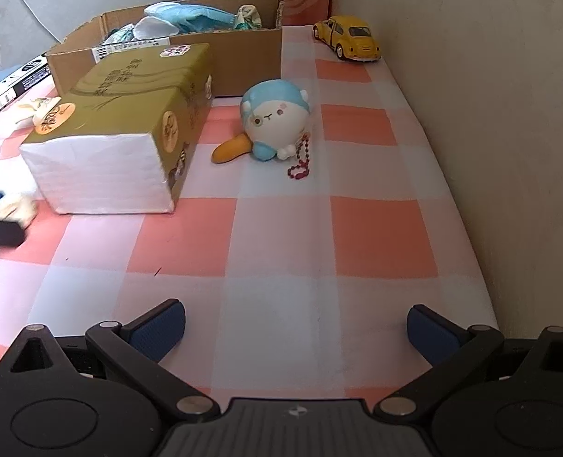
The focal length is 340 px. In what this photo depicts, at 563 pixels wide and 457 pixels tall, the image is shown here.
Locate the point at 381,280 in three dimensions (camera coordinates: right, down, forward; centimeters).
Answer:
(5.0, 2.6, 16.5)

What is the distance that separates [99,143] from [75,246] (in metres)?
0.068

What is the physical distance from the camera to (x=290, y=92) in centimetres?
20.9

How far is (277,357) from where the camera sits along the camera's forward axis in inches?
5.53

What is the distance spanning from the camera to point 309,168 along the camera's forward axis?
0.221 metres

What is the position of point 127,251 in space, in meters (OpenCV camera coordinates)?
(-0.086, 0.013, 0.179)

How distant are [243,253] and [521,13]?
19.9 centimetres

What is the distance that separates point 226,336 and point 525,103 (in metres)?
0.185

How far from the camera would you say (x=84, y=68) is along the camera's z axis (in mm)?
253

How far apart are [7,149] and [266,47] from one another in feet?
0.900

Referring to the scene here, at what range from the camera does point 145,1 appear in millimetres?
1024

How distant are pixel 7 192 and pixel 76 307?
0.500 ft

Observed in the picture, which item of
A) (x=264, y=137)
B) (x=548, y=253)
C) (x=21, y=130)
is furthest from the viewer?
(x=21, y=130)

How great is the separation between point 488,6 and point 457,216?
0.137 m

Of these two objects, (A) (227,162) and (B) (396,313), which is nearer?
(B) (396,313)

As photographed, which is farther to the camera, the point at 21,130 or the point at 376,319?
the point at 21,130

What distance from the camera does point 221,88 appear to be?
11.05 inches

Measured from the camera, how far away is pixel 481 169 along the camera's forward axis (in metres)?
0.179

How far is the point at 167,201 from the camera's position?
0.188 meters

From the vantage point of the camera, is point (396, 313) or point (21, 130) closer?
point (396, 313)

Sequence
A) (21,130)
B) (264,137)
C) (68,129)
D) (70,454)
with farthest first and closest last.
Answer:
(21,130), (264,137), (68,129), (70,454)

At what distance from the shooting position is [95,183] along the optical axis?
177mm

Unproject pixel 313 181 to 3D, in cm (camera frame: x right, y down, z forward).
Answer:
(2.0, -2.9, 21.4)
